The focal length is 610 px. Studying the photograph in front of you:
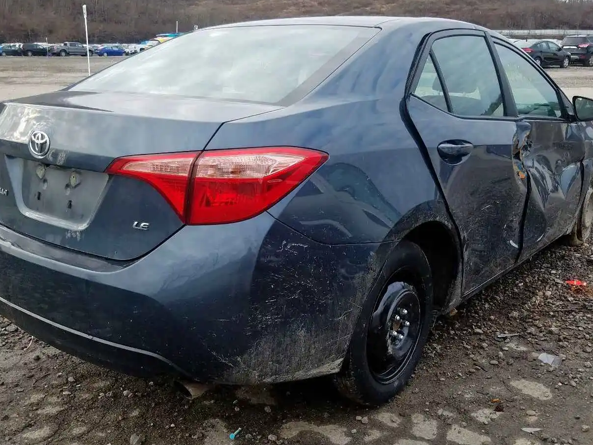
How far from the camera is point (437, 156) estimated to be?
2.58 m

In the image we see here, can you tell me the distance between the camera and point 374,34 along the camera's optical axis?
273 centimetres

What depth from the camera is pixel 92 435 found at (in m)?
2.47

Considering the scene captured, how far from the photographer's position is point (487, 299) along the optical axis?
152 inches

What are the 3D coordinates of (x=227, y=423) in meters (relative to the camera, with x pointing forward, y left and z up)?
(2.56, 0.29, -0.84)

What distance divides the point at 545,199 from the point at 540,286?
752mm

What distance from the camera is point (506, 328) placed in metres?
3.46

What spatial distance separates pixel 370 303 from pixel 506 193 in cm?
118

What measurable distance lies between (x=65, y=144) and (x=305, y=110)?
844mm

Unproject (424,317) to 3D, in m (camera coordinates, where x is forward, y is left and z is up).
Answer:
(2.85, -0.60, -0.44)

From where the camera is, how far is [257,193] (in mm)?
1928

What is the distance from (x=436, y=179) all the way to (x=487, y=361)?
1097mm

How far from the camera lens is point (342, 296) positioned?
2.17 m

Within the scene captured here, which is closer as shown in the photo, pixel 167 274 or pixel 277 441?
pixel 167 274

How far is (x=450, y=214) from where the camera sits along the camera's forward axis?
105 inches

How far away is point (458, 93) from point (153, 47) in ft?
5.34

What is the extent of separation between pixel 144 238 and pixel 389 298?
105 centimetres

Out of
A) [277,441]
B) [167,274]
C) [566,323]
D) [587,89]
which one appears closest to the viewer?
[167,274]

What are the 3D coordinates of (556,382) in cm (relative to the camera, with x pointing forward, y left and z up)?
(289, -123, -76)

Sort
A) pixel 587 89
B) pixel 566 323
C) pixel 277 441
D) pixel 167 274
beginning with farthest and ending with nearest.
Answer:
pixel 587 89 > pixel 566 323 > pixel 277 441 > pixel 167 274

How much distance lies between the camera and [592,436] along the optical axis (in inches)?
97.1

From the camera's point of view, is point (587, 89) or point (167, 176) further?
point (587, 89)

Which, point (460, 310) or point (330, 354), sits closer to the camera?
point (330, 354)
